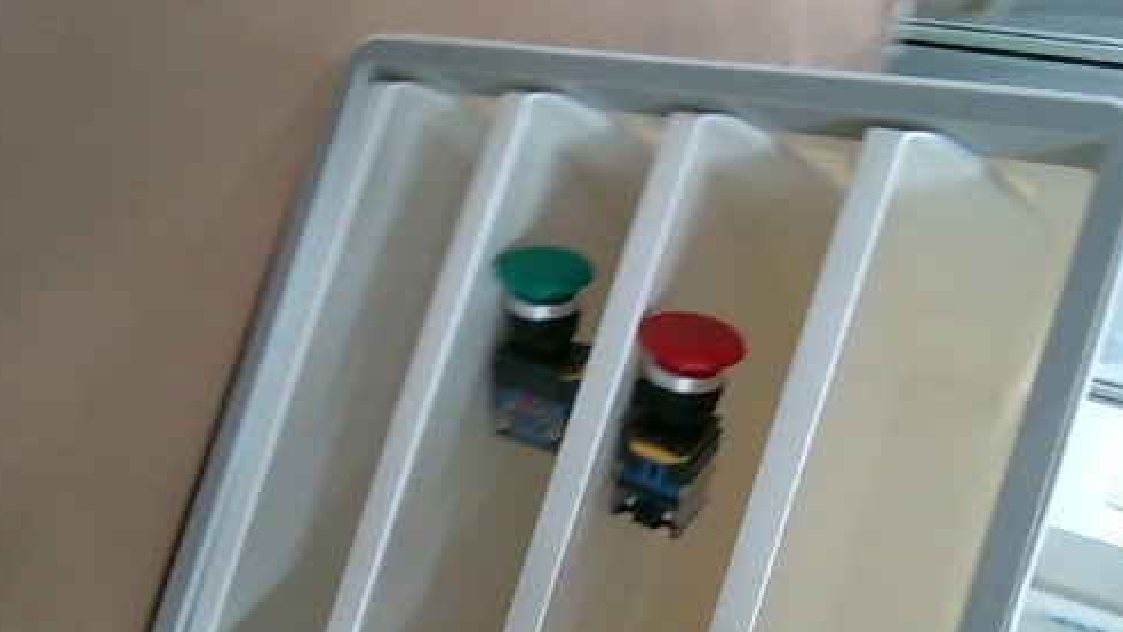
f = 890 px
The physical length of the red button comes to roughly 4 cm.
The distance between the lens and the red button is 31 cm.
